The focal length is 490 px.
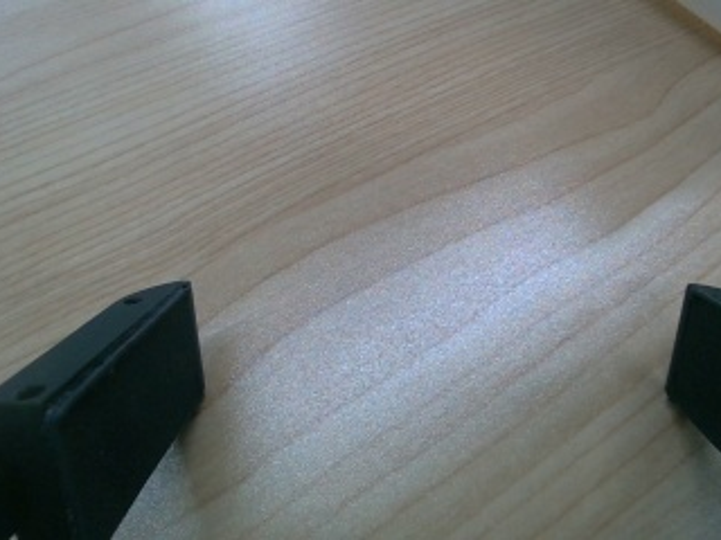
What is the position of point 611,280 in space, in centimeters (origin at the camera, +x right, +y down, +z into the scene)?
(5.6, 0.2, 10.4)

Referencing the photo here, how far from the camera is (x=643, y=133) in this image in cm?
12.2

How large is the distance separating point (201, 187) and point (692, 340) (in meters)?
0.108

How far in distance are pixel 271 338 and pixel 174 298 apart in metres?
0.028

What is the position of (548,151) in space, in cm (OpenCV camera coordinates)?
(4.8, -3.0, 12.1)

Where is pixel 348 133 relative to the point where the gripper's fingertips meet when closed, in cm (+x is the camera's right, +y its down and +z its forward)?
(-2.0, -4.3, 1.4)

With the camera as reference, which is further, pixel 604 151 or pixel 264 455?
pixel 604 151

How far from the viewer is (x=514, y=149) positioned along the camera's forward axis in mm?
122

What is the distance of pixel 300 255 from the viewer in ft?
0.368

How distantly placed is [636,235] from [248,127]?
0.099 m

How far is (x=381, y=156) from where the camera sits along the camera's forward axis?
4.84 inches

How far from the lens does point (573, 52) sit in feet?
0.444

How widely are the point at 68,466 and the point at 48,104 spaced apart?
11.6cm

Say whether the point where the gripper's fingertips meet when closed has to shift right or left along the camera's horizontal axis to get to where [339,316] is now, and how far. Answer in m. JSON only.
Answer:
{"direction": "left", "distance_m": 0.021}

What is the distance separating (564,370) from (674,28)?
11.3 centimetres

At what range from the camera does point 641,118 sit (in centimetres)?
12.4

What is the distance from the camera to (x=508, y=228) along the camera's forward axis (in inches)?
4.40

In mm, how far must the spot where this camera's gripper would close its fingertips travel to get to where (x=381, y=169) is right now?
35

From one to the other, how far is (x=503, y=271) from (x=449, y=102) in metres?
0.051

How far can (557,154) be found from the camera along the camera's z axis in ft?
0.395

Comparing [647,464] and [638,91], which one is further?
[638,91]

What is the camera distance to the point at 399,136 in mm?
126

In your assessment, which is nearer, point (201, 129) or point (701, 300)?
point (701, 300)

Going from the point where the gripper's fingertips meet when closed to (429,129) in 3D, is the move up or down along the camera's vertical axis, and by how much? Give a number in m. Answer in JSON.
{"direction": "up", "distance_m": 0.044}

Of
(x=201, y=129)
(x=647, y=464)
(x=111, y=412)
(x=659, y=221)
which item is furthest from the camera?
(x=201, y=129)

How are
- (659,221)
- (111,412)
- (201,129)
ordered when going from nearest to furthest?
(111,412) → (659,221) → (201,129)

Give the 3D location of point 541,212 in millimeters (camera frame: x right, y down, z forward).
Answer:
(43, -14, 113)
